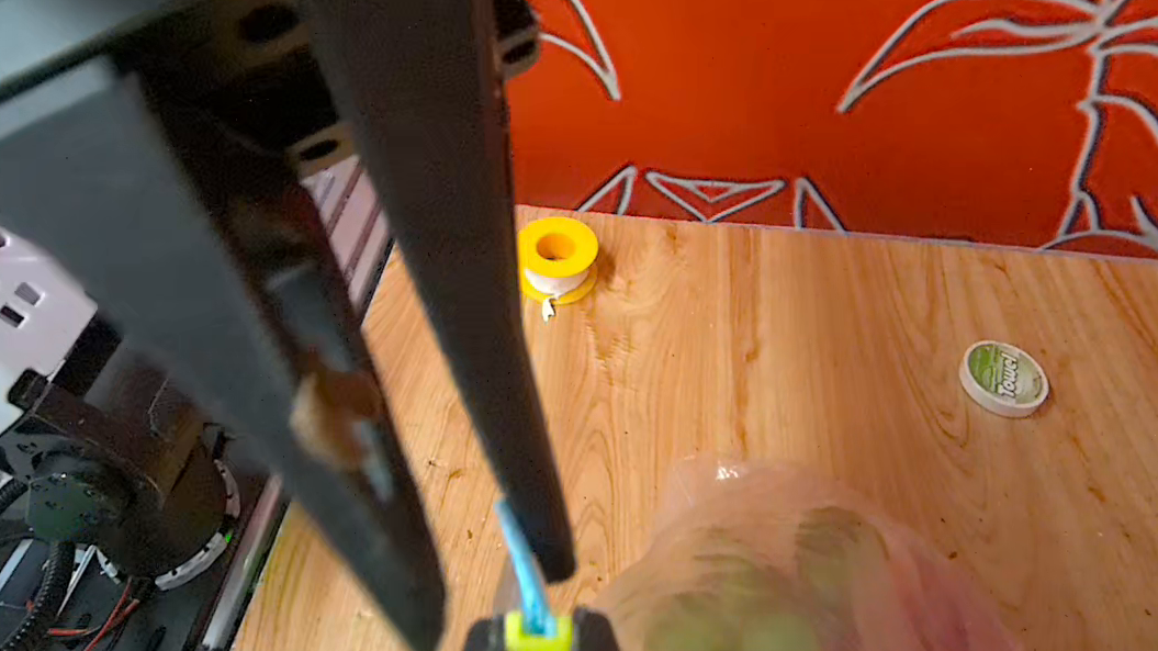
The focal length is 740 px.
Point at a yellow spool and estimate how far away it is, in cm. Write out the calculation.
Location: (559, 248)
Opposite edges: (558, 216), (558, 303)
Size in pixels = 303 - 216 = 87 px
Actual size ≈ 6.0 cm
Depth = focal length × actual size / size in pixels = 740 × 6.0 / 87 = 51.0 cm
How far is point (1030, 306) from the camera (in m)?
0.50
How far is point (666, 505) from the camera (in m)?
0.41
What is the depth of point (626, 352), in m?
0.48
